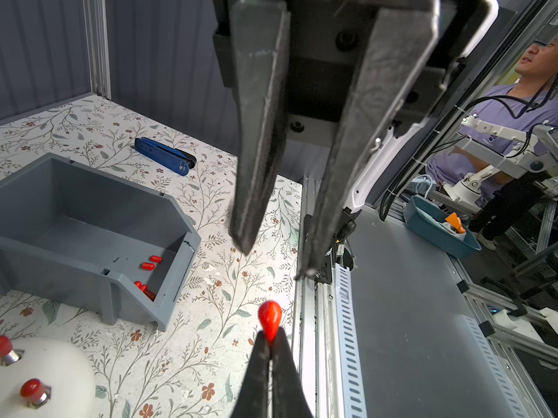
Depth-wise, of point (202, 92) and the grey bin at (39, 202), the nearer is the grey bin at (39, 202).
Measured from the camera, point (191, 178) is 604 mm away.
Point (87, 27) is at a depth of 630 mm.
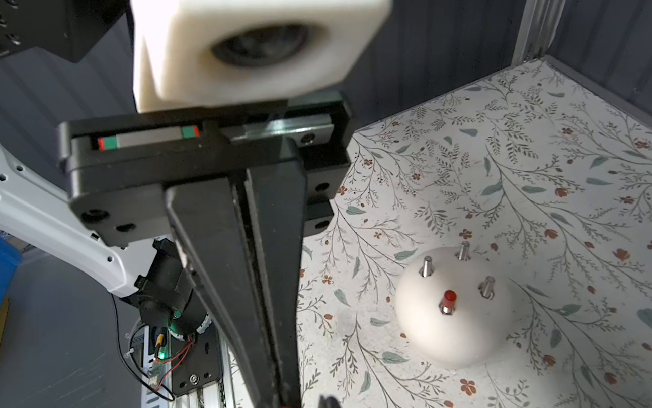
Depth-wise, of point (406, 192) and the smooth white egg-shaped dome at (455, 324), the nearer is the smooth white egg-shaped dome at (455, 324).
Measured from the camera, point (487, 12) is 651 mm away.
Point (604, 72) is at a depth of 634 mm.
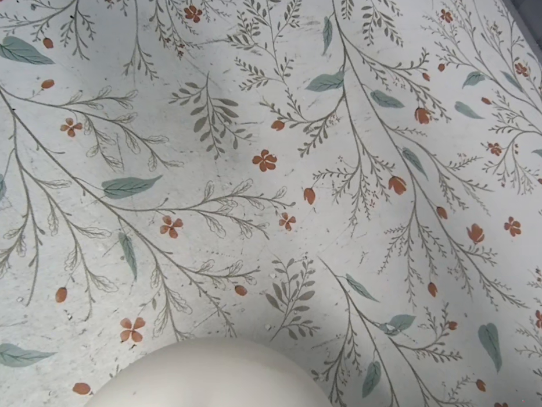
Depth-wise, of point (405, 133) and point (280, 343), the nearer is point (280, 343).
Measured from the camera, point (172, 4) is 330 mm away.
Point (97, 4) is at a depth of 316 mm.
